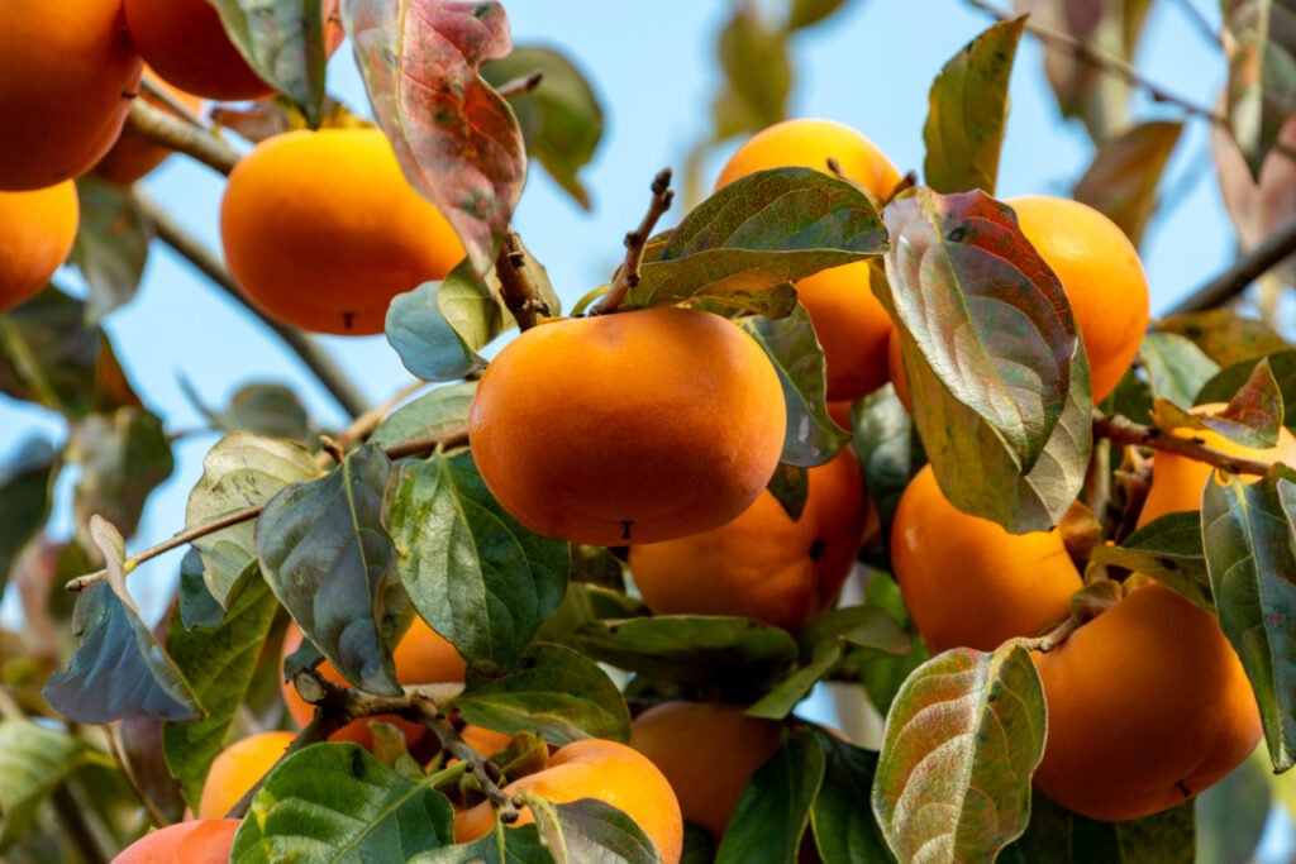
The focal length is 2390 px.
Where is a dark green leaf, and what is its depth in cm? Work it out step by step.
Location: (762, 238)
Endpoints: (623, 304), (871, 205)
Apparent span = sqrt((871 - 623)**2 + (304 - 205)**2) = 267 px
Physical span ~ 6.1 cm
Distance from the camera = focal length * physical span / apparent span = 2390 * 6.1 / 267 = 54.6 cm
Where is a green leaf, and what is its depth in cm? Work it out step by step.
Location: (987, 358)
Endpoints: (935, 195), (1042, 529)
Apparent span = sqrt((1042 - 935)**2 + (529 - 195)**2) = 351 px
Physical span ~ 8.5 cm
Distance from the camera = focal length * physical span / apparent span = 2390 * 8.5 / 351 = 57.9 cm
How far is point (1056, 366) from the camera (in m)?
0.567
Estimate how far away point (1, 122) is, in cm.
63.4
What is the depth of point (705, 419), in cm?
53.3
